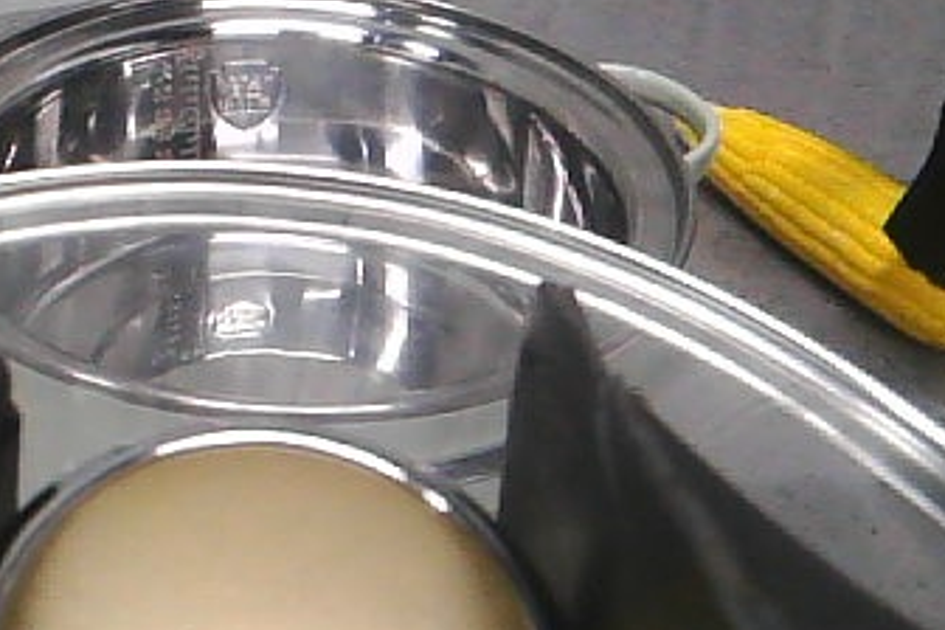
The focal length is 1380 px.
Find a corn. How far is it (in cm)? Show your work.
Pixel: (822, 198)
Endpoints: (823, 275), (890, 177)
Span in pixels = √((890 − 823)² + (275 − 177)²) = 119 px
True span ≈ 4.9 cm
Depth = focal length × true span / span in pixels = 1380 × 4.9 / 119 = 56.8 cm
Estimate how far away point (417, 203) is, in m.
0.20
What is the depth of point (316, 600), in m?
0.10
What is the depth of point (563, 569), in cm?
10.6
